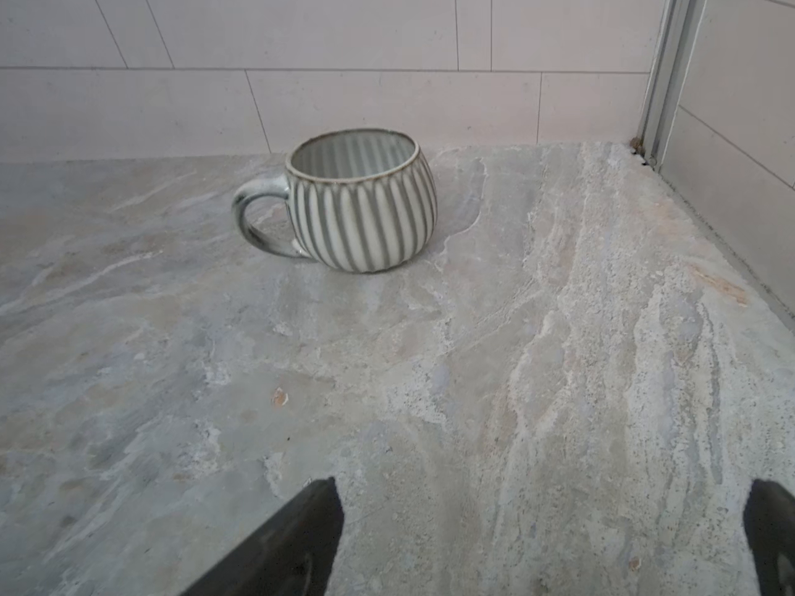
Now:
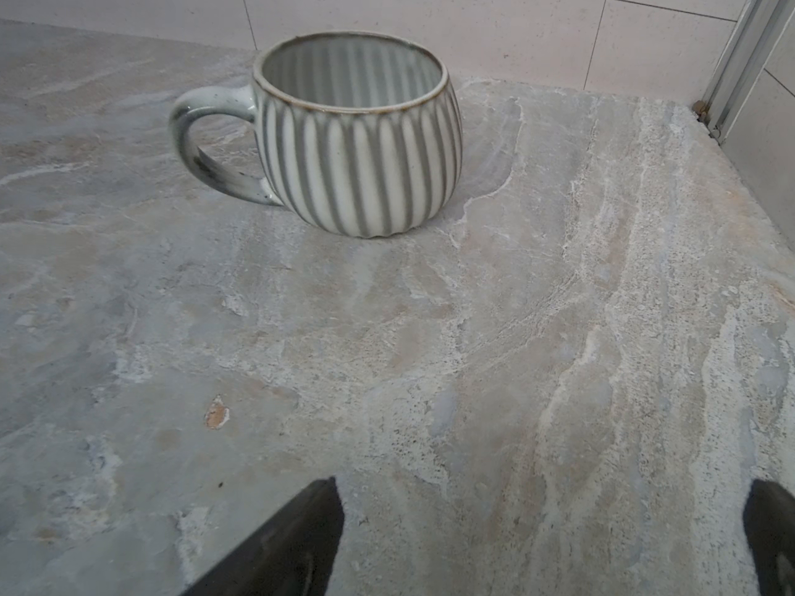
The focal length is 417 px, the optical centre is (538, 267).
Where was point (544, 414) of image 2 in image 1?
[513, 372]
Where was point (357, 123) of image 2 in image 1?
[359, 188]
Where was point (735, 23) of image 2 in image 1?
[648, 74]
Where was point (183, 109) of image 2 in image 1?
[241, 196]
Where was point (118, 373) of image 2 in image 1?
[208, 381]
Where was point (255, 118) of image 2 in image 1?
[289, 195]
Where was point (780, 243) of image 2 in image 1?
[699, 235]
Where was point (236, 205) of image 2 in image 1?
[273, 263]
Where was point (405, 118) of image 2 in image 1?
[392, 180]
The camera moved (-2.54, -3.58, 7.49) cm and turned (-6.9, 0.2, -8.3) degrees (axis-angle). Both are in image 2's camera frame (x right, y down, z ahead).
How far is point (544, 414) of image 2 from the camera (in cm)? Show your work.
Same point in image 1: (513, 372)
Lens distortion: small, but non-square pixels can throw off triangulation
Depth ≈ 19.0 cm
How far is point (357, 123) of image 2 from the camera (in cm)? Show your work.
Same point in image 1: (359, 188)
Lens distortion: small, but non-square pixels can throw off triangulation
Depth ≈ 17.8 cm
